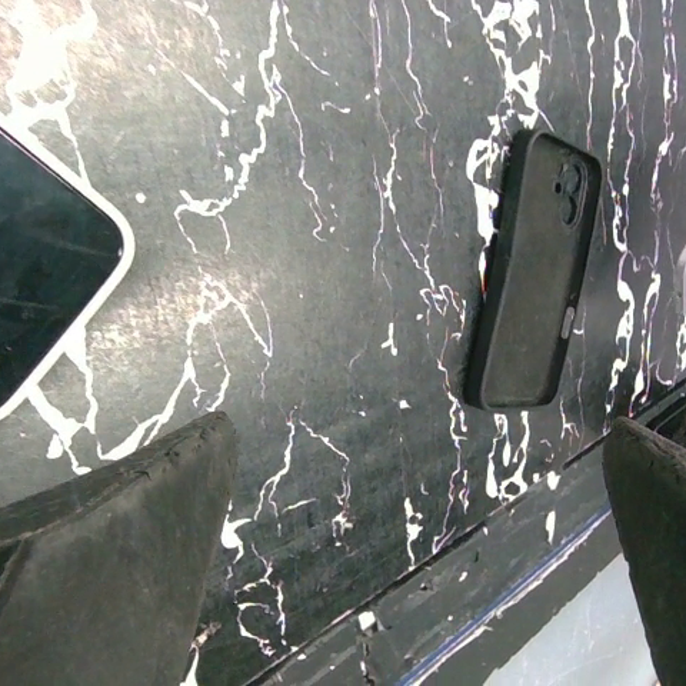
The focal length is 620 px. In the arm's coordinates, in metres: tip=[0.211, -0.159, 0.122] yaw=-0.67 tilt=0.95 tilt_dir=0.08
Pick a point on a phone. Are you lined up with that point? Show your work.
Phone: pixel (553, 172)
Spot straight below the gripper: (206, 340)
Offset right in the image ≈ 0.206 m
Offset up in the image ≈ 0.057 m
Image right, in the arm's axes = (cos(yaw), sin(yaw)) = (cos(-0.67), sin(-0.67)) = (0.784, -0.621)
Image up, in the arm's axes = (-sin(yaw), cos(yaw)) = (0.621, 0.784)
Move = offset right * image right + offset up * image up = 0.206 * (0.784, -0.621) + 0.057 * (0.621, 0.784) = (0.197, -0.083) m
Target = tip + move = (0.211, -0.159) + (0.197, -0.083) = (0.408, -0.242) m
Length of the move = sqrt(0.197^2 + (-0.083)^2) = 0.214 m
Lined up (within 0.02 m)? 0.214 >= 0.02, so no
